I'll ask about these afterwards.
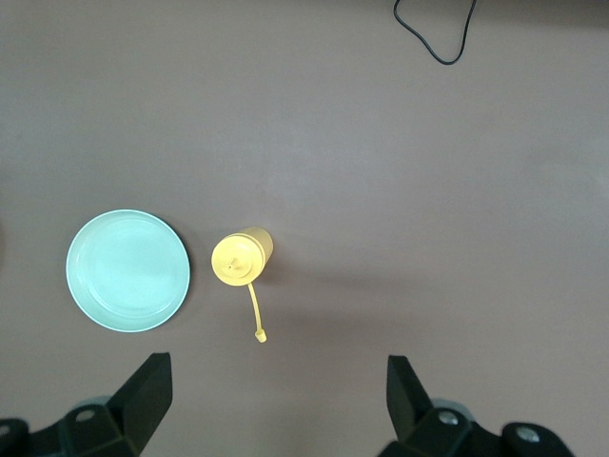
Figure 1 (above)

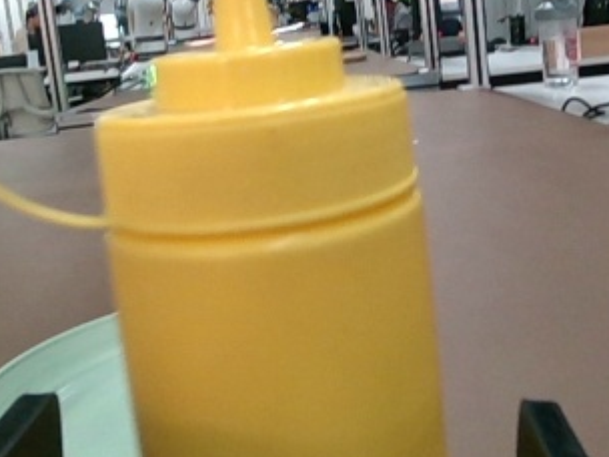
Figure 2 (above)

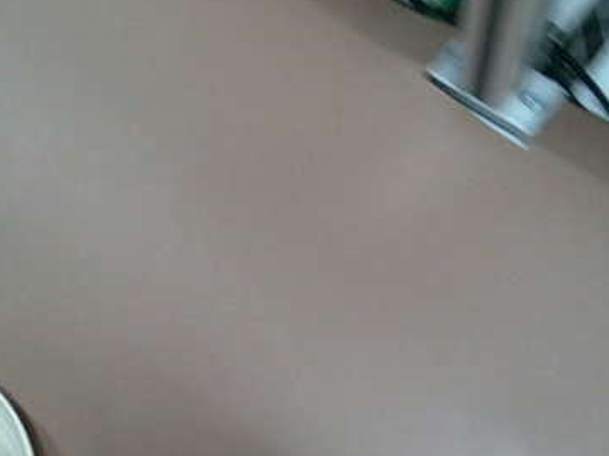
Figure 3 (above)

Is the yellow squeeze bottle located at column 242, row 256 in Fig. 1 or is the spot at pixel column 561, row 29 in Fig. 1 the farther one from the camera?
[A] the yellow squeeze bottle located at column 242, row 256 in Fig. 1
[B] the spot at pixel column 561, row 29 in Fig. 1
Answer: [B]
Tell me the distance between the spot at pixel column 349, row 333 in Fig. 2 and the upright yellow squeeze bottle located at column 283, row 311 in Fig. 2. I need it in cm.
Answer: 1.2 centimetres
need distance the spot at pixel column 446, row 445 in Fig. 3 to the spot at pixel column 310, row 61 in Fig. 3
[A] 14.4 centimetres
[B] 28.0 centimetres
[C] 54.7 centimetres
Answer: [B]
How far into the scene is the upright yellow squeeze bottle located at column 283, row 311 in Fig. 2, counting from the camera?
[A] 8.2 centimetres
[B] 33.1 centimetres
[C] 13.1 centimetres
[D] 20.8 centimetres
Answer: [C]
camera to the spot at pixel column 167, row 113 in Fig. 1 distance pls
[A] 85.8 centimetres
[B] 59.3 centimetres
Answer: [B]
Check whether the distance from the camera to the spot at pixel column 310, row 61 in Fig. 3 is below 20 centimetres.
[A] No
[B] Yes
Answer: [A]
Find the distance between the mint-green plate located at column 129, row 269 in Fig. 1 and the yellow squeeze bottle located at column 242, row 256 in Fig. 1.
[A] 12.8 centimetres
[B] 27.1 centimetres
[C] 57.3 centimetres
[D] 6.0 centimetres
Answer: [B]
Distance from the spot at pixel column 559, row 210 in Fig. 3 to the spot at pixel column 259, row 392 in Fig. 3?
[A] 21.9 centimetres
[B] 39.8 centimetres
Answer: [A]
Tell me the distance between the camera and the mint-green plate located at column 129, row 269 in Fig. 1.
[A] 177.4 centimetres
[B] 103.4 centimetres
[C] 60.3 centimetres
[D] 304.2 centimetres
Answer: [C]
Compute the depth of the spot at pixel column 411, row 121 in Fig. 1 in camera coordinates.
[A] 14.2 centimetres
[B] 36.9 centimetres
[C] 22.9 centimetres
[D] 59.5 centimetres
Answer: [D]
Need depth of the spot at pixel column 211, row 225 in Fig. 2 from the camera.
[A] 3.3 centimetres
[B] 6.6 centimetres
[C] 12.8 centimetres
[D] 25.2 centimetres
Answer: [C]
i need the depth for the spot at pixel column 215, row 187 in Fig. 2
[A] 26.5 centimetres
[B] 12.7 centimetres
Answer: [B]
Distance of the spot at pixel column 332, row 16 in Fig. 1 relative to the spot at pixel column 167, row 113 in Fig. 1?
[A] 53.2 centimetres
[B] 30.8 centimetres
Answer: [B]
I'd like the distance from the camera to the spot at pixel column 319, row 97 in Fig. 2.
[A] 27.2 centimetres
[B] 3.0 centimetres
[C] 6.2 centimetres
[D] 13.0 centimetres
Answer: [D]
